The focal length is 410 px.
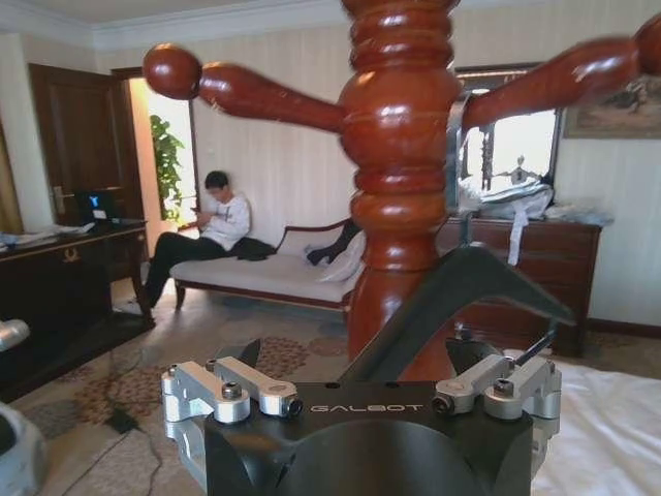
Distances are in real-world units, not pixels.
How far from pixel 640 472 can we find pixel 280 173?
10.593 ft

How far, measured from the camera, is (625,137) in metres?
2.722

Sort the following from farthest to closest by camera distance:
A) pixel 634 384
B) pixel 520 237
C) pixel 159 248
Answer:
pixel 159 248 > pixel 520 237 > pixel 634 384

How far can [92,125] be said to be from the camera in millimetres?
3867

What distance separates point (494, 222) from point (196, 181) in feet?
9.133

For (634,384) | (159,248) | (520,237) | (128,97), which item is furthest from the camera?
(128,97)

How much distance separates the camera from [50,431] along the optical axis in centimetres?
197.8

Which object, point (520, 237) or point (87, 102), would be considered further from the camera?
point (87, 102)

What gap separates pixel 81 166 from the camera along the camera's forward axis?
150.08 inches

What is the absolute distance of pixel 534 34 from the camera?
2767 mm

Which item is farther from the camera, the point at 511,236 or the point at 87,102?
the point at 87,102

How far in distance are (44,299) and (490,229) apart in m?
2.820

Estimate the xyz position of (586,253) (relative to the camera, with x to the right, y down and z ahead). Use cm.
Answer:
(159.4, 0.1, 254.1)

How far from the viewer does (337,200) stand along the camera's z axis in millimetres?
3548

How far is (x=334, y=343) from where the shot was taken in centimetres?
287.9

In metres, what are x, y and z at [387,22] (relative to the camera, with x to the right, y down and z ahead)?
(0.034, -0.140, 0.245)

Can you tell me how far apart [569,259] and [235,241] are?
8.695 ft

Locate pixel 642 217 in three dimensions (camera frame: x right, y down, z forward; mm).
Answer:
(2154, -250, 2799)

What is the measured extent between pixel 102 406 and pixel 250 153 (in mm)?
2390

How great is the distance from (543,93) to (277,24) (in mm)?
3675

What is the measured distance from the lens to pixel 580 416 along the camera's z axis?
1.107 metres

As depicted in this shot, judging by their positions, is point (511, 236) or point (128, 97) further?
point (128, 97)

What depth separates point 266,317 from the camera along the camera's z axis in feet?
10.863
